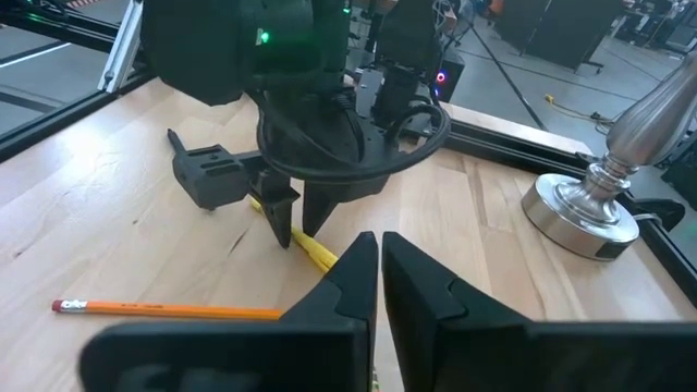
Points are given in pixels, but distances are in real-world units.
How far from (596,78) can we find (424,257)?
5.152m

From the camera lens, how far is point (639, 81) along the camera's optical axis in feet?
13.319

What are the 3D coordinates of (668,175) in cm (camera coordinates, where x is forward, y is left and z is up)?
(271.1, -248.3, 14.9)

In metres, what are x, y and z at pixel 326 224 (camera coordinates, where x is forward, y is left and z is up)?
(0.352, 0.022, -0.030)

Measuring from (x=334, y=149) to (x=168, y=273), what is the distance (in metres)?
0.164

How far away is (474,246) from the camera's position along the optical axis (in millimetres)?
376

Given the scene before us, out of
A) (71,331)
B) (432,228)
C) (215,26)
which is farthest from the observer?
(432,228)

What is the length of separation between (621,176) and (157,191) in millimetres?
493

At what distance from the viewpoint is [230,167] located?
23.7 centimetres

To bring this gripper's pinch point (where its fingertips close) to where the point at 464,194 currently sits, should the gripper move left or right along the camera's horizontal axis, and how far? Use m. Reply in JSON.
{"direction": "right", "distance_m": 0.138}

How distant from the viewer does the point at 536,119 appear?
9.776 feet

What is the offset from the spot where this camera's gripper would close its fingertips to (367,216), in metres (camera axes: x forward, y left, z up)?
(0.268, -0.010, -0.004)

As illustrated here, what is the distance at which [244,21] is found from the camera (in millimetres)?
155

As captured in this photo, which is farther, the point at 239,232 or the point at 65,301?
the point at 239,232

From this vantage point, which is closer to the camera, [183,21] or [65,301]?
[183,21]

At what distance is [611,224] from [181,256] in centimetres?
45.7

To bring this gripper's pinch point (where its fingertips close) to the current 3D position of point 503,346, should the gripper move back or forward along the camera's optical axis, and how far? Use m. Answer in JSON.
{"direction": "back", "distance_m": 0.065}

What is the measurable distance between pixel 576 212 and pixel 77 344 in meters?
0.484

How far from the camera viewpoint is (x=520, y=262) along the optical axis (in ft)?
1.223

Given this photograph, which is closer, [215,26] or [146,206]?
[215,26]

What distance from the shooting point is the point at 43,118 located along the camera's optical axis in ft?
1.225

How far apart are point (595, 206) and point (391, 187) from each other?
0.787 feet

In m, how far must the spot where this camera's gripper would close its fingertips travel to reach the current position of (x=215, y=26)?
0.126

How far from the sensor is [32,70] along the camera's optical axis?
6.079 feet

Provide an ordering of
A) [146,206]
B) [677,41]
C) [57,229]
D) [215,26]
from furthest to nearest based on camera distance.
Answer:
[677,41], [146,206], [57,229], [215,26]

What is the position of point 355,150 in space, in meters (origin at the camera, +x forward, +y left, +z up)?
(0.226, -0.005, 0.028)

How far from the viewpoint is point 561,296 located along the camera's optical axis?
13.70 inches
